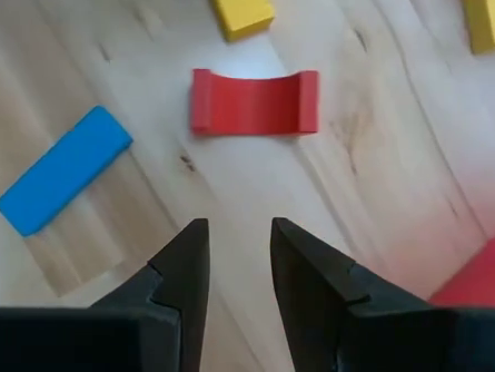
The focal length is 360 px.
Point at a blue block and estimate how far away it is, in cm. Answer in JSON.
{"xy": [63, 170], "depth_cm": 18.6}
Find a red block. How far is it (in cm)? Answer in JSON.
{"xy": [253, 100], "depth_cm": 19.0}
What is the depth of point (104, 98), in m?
0.200
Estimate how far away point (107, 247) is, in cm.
20.2
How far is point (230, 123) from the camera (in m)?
0.190
